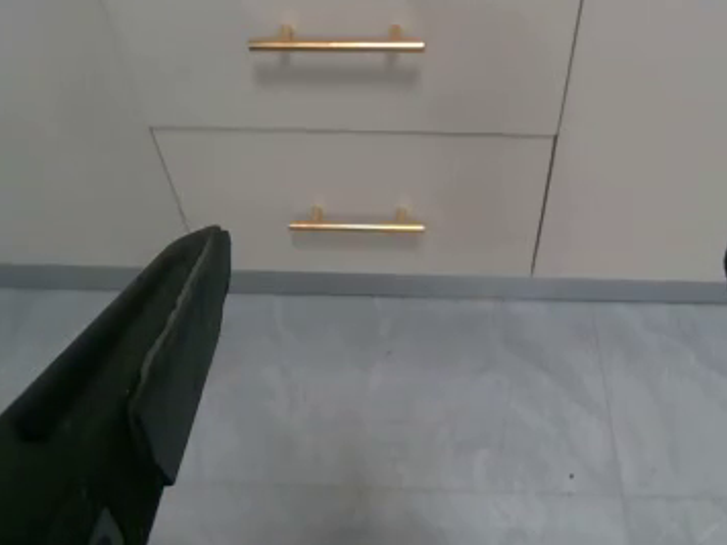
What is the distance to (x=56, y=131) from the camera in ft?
2.466

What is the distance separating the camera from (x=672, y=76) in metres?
0.632

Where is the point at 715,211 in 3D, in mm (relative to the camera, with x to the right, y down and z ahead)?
(429, -75, 767)

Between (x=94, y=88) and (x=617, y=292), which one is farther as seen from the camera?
(x=617, y=292)

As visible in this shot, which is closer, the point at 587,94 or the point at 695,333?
the point at 587,94

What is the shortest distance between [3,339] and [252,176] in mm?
472

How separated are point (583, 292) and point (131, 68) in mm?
647

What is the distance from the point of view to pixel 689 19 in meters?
0.583

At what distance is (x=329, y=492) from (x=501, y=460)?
208 millimetres

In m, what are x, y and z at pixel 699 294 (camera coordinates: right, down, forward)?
(0.490, 0.033, 0.923)

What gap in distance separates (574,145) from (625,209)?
0.127 metres

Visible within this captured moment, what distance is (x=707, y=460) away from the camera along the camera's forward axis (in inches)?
30.51

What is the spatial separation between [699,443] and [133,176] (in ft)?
2.470

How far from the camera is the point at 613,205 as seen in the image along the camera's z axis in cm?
77.5

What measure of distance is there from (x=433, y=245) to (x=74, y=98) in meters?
0.434

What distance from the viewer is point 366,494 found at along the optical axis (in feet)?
2.601

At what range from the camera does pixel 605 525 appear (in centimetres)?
74.3

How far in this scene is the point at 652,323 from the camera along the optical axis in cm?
90.2

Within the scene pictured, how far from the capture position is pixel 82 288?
1028 millimetres

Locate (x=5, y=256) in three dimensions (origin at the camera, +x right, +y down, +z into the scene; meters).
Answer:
(-0.477, -0.023, 0.945)

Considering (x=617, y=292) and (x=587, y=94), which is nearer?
(x=587, y=94)
